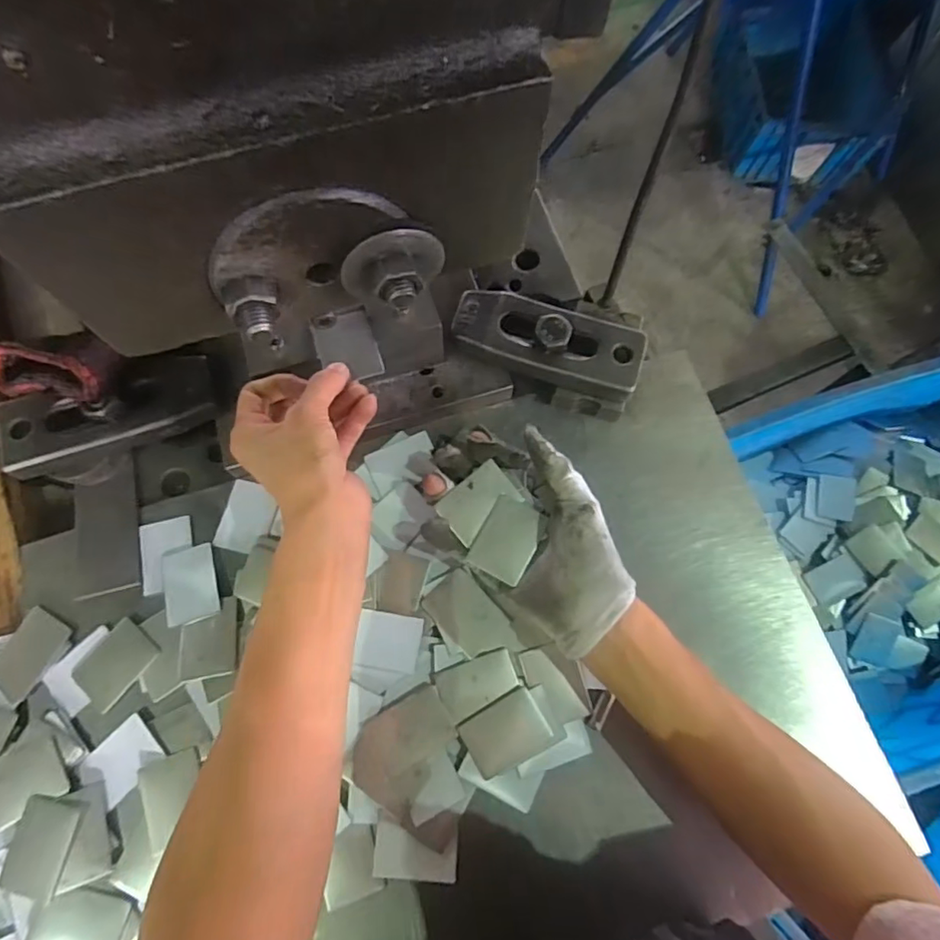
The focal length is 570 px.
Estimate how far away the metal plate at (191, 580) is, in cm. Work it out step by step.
Opposite edges: (183, 549), (195, 621)
True size ≈ 4.8 cm
Size in the image = √((195 − 183)² + (621 − 549)²) = 73 px
Distance from the camera = focal length × true size ÷ size in the image = 570 × 4.8 ÷ 73 = 37.5 cm
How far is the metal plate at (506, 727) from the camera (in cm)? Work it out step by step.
Opposite edges: (470, 755), (542, 714)
True size ≈ 5.0 cm
Size in the image = √((542 − 470)² + (755 − 714)²) = 83 px
Distance from the camera = focal length × true size ÷ size in the image = 570 × 5.0 ÷ 83 = 34.3 cm
